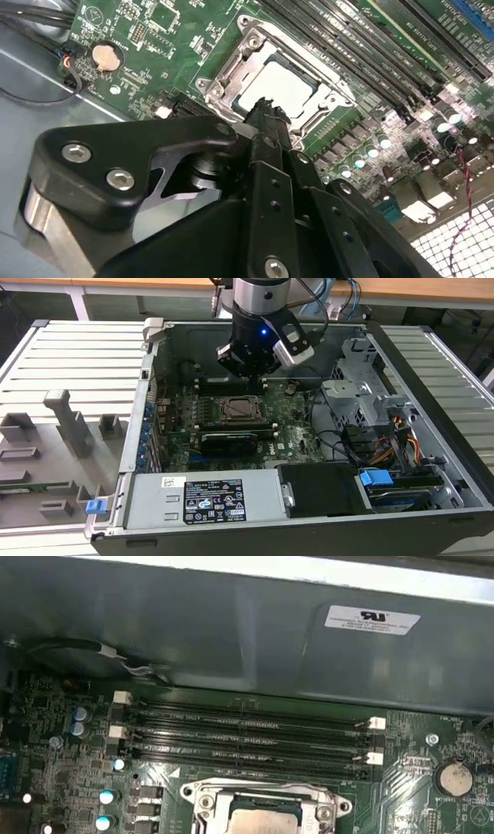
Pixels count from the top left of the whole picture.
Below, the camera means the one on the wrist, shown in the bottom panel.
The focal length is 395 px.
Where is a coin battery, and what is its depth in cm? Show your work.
Pixel: (452, 776)
Edges: (435, 779), (473, 779)
Span in pixels = 473 − 435 = 38 px
Real span ≈ 2.3 cm
Distance = focal length × real span / span in pixels = 395 × 2.3 / 38 = 23.9 cm
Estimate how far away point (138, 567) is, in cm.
9.6
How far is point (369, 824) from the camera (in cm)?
23.7
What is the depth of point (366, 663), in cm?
17.9
